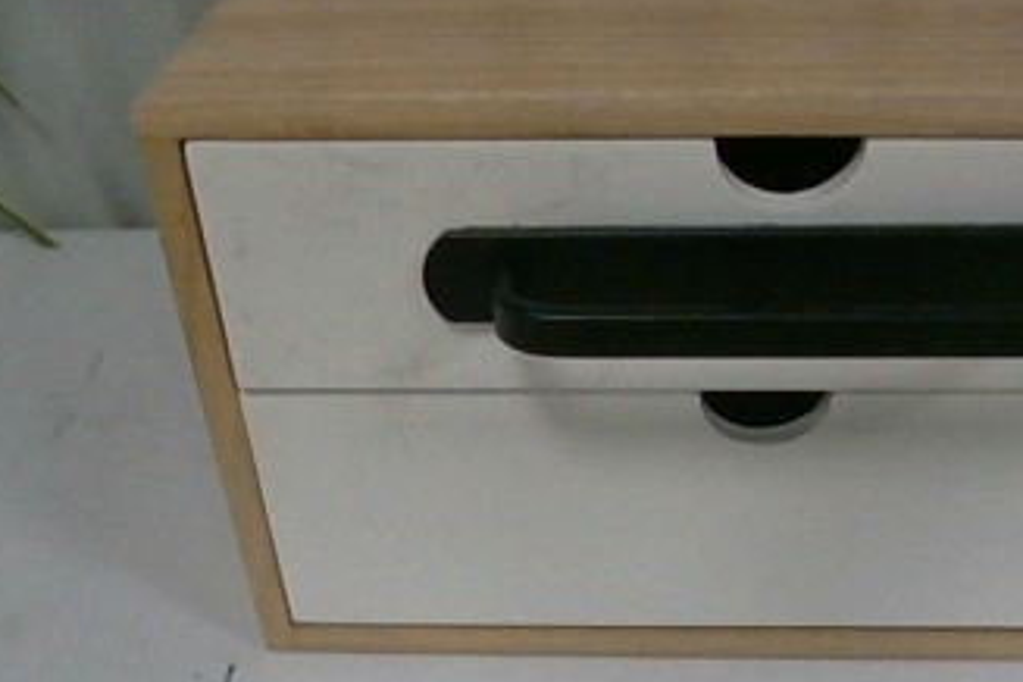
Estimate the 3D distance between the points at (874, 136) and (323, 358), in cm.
16.8
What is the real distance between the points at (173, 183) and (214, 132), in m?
0.020
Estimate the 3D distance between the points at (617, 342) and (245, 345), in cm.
11.2
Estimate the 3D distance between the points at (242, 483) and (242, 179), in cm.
11.1
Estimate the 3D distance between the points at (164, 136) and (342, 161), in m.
0.048
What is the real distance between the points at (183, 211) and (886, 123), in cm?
19.1
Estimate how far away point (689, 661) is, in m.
0.426
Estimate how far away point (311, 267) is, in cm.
33.6
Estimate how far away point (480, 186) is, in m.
0.329
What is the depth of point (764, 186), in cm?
33.4
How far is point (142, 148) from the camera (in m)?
0.325
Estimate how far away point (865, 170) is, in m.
0.317
